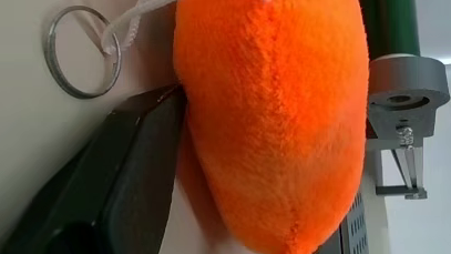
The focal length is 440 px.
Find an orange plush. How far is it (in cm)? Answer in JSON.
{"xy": [274, 73], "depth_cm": 8.5}
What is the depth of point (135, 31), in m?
0.100
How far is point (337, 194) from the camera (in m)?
0.109
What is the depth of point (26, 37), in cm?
7.6
